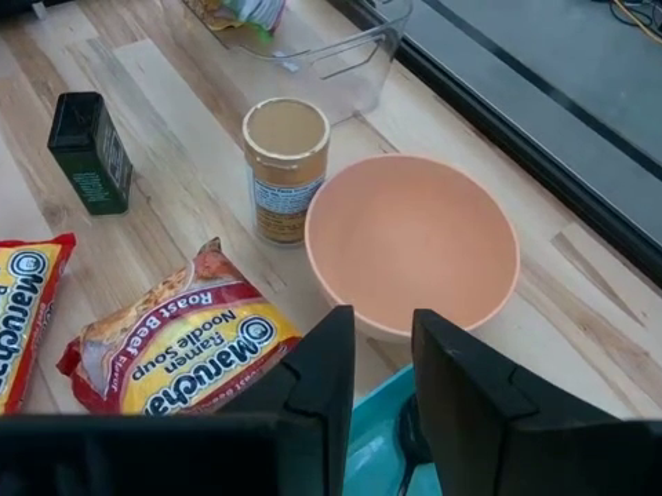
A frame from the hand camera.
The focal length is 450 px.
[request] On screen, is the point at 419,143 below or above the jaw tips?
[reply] Above
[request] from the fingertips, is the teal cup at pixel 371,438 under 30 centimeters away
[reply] Yep
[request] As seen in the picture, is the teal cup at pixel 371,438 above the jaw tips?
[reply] Nope
